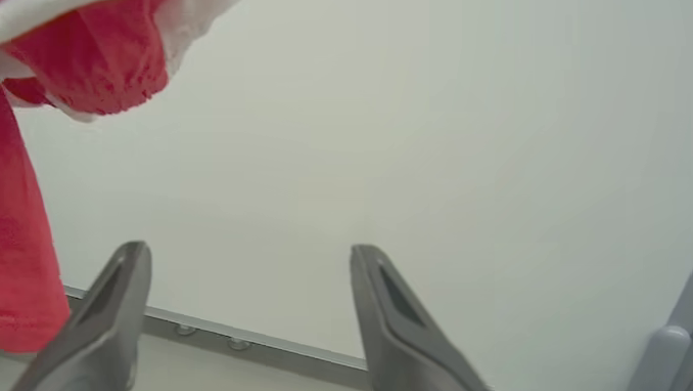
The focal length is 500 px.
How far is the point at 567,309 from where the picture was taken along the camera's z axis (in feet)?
2.080

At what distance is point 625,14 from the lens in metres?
0.521

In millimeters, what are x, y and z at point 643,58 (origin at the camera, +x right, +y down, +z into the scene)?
(270, -126, 532)

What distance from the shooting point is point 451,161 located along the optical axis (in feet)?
1.934

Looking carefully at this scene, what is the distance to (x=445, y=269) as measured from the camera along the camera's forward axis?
63.7 centimetres

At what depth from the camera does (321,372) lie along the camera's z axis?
764 mm

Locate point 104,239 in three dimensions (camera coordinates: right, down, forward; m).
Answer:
(-0.358, 0.065, 0.693)

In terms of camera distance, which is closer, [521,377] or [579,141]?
[579,141]

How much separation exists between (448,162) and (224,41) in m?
0.287

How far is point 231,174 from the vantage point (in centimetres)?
62.9

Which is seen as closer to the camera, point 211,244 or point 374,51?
point 374,51

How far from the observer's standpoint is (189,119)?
60.8 cm

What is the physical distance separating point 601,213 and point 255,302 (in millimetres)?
426

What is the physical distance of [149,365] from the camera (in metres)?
0.715

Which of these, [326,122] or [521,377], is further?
[521,377]

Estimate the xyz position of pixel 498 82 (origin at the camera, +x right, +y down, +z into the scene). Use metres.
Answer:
(0.149, -0.114, 0.555)

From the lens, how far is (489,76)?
0.554 m

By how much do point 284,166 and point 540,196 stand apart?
0.922 ft

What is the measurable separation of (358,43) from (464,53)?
4.19 inches

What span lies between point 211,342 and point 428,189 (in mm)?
435

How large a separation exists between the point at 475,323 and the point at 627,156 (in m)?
0.248
